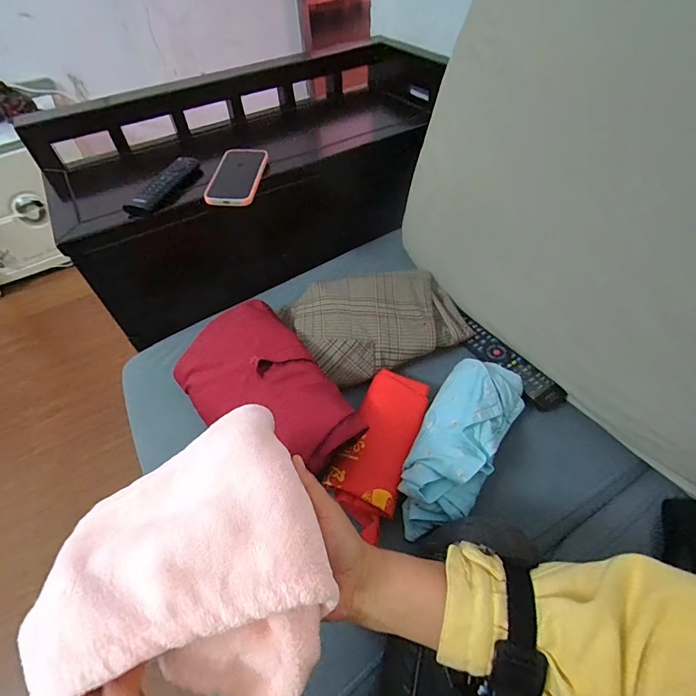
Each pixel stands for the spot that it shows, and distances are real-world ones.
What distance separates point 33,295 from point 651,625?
81.75 inches

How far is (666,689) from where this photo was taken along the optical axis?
250mm

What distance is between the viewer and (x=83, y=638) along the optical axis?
0.233 meters

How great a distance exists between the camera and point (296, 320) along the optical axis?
66.3cm

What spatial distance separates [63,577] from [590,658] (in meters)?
0.368

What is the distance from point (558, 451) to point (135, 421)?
68.7 centimetres

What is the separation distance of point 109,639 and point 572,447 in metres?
0.578

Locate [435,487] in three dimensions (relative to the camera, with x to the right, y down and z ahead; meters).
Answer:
(0.108, 0.171, 0.481)

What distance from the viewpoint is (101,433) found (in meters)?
1.106

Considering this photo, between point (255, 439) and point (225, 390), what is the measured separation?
0.274m

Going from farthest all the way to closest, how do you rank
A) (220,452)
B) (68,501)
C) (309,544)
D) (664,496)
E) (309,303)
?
(68,501) → (309,303) → (664,496) → (220,452) → (309,544)

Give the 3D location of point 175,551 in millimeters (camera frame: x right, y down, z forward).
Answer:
(-120, 142, 272)

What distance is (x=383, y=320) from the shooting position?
0.660m

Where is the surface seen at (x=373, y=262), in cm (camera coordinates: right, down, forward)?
(5.4, -17.9, 81.9)

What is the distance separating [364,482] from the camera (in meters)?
0.524

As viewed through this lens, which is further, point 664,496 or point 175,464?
point 664,496

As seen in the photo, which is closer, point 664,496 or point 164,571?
point 164,571

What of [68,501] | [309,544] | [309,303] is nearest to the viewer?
[309,544]

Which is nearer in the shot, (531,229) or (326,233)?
(531,229)

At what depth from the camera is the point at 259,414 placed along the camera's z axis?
0.380m

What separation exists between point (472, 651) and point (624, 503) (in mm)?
360

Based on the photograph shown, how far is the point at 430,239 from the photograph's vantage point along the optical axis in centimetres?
73.6

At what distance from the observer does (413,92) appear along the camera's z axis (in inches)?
38.87
